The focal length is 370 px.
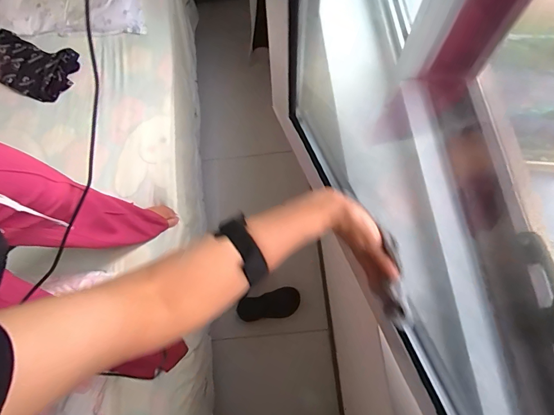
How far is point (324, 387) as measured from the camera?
1.372 m

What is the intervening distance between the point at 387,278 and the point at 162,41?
4.406 ft

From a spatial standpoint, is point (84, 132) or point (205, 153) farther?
point (205, 153)

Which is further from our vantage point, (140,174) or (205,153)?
(205,153)

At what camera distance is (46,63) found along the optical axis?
4.371 feet

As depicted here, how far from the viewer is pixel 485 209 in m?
0.649

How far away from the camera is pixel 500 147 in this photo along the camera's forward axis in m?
0.647

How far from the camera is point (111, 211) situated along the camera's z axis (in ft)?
3.372

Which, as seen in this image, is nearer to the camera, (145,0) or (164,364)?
(164,364)

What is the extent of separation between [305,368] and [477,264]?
96.1cm

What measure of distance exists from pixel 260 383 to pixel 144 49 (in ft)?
4.401

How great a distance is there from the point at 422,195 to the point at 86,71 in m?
1.265

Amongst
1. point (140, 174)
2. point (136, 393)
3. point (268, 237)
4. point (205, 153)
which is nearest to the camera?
point (268, 237)

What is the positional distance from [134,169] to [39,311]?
42.07 inches

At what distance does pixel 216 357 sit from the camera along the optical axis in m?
1.470

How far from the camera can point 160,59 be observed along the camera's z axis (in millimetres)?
1392

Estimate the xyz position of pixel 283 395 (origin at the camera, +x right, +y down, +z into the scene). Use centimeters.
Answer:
(2.5, 69.7, 140.5)

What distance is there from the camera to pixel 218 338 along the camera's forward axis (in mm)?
1483

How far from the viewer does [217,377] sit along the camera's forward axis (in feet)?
4.758

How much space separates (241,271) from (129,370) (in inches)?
33.90

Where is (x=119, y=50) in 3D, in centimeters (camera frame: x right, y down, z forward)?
(-58.2, -57.9, 136.2)

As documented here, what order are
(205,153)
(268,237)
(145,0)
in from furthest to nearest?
(205,153), (145,0), (268,237)

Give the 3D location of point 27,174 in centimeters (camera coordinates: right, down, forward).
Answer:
(-45.0, -6.1, 66.8)
